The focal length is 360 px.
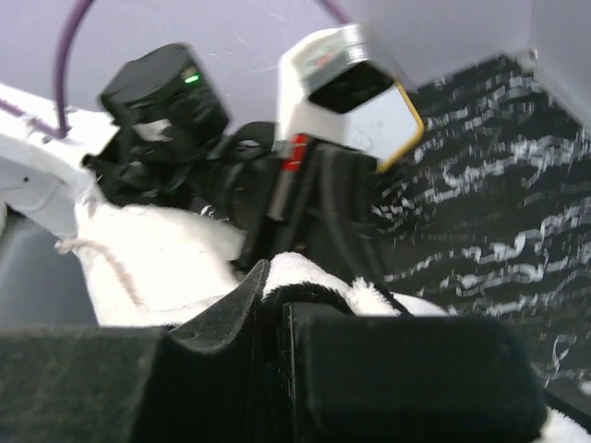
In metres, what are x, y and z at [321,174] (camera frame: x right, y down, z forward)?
(0.014, -0.028, 0.203)

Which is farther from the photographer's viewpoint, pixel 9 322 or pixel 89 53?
pixel 9 322

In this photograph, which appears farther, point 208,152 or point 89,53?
point 89,53

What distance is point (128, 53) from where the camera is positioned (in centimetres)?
64.2

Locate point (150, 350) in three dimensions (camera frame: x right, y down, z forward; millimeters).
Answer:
(-14, 12, 35)

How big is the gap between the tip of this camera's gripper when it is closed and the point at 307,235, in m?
0.065

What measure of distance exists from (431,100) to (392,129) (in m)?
0.238

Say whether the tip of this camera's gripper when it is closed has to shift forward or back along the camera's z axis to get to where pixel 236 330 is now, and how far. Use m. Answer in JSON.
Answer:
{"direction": "back", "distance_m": 0.075}

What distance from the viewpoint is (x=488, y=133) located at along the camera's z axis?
59.4 cm

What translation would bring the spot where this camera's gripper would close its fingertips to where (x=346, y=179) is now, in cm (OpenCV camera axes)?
(3.7, -4.2, 5.7)

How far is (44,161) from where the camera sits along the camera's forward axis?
0.979ft

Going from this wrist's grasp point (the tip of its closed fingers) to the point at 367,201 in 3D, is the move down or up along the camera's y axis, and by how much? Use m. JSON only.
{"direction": "up", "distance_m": 0.031}

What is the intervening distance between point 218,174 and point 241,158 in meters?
0.020

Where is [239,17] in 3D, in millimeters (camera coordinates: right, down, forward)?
(-96, -353, 612)

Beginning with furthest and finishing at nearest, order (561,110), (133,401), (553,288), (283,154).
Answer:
(561,110) → (553,288) → (283,154) → (133,401)

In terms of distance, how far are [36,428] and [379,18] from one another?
732 mm

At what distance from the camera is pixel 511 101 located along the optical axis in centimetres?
61.7

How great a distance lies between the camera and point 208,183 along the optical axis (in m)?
0.258

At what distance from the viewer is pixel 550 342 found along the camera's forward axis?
15.76 inches

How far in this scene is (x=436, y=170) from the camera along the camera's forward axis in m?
0.590

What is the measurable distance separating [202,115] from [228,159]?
3.7 cm

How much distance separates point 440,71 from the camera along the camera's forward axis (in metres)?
0.718

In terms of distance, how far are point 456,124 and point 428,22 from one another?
19.1 cm

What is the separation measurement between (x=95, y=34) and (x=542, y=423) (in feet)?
2.518

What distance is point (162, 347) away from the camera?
38mm

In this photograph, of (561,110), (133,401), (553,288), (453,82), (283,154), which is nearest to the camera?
(133,401)

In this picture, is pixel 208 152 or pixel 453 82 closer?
pixel 208 152
